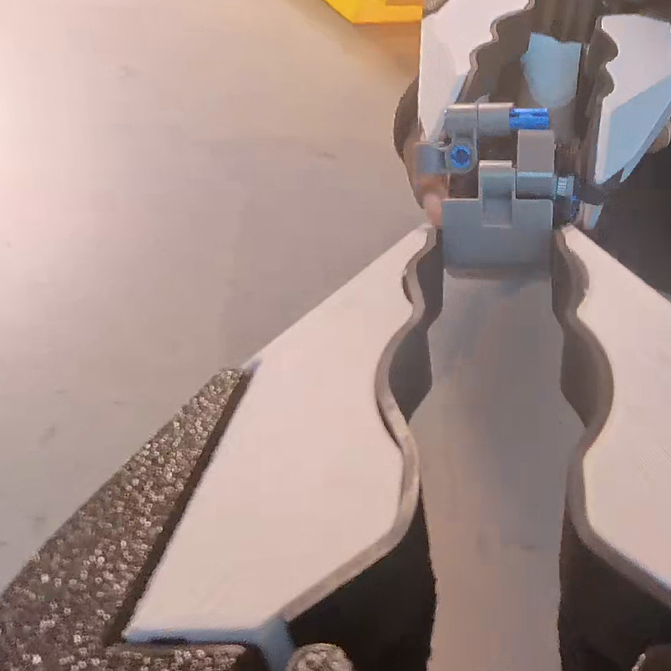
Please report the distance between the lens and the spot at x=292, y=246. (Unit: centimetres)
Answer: Approx. 27.0cm
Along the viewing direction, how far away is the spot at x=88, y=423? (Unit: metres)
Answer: Approx. 0.194m
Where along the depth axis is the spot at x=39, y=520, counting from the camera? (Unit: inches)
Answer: Approx. 6.9in
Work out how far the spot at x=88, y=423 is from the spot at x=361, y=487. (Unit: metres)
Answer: Approx. 0.130m
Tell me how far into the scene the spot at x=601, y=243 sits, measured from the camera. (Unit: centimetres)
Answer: Approx. 34.9cm
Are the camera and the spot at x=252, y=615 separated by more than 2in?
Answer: Yes
